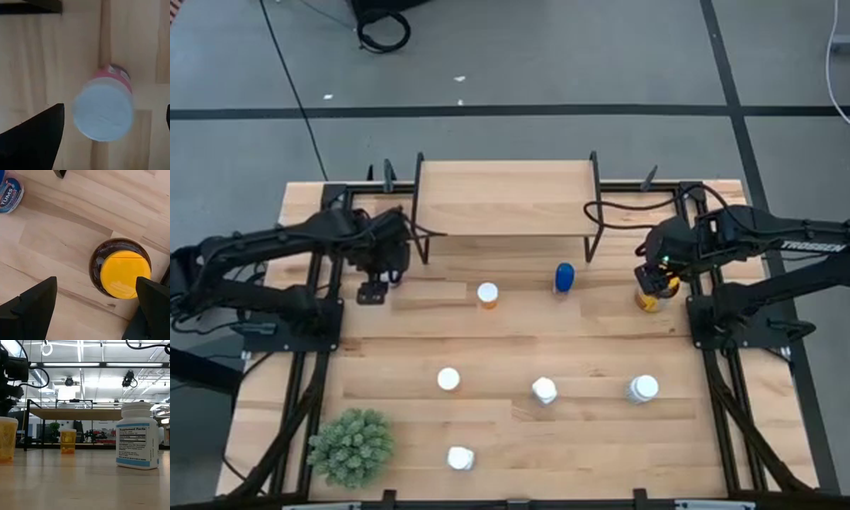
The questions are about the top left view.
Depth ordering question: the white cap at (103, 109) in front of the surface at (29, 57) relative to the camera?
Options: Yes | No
Yes
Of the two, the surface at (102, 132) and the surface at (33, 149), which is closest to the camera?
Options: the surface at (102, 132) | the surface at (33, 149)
the surface at (33, 149)
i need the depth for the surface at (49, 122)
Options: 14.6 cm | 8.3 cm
8.3 cm
